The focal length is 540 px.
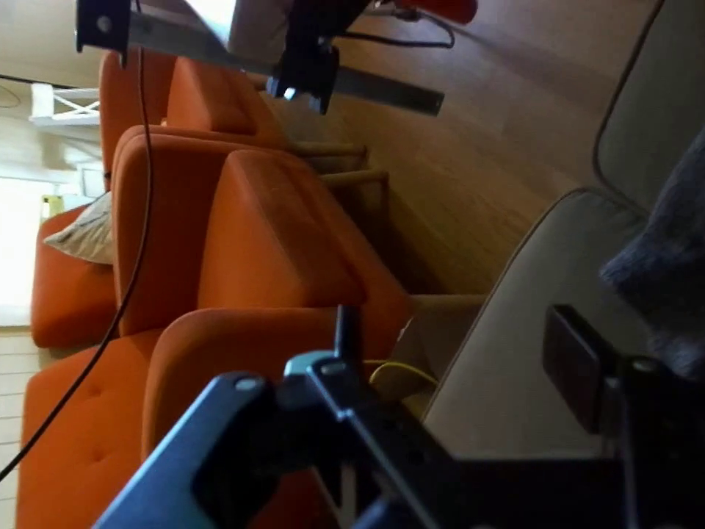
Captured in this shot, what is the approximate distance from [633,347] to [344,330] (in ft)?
1.081

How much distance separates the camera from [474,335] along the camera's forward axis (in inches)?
21.45

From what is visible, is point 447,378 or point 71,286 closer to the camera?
point 447,378

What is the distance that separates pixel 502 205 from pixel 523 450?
79.7cm

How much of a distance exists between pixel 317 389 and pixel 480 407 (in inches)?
17.58

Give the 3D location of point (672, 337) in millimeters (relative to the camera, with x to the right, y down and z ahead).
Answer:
(224, 51, 375)

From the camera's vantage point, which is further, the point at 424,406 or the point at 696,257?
the point at 424,406

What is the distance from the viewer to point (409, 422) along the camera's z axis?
0.096m

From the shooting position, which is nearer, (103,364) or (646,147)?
(646,147)

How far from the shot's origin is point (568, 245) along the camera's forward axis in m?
0.466

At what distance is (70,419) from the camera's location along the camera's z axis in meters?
1.181

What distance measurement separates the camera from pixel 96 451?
1.103m

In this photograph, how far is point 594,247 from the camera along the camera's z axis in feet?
1.454

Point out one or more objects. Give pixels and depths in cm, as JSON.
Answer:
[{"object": "couch", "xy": [557, 272], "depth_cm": 46.7}]

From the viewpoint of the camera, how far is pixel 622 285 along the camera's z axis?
405 millimetres

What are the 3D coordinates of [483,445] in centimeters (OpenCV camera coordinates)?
(12.7, 17.6, 52.0)

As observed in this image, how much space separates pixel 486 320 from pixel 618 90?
23.4 cm

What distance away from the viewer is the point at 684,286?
1.218 feet
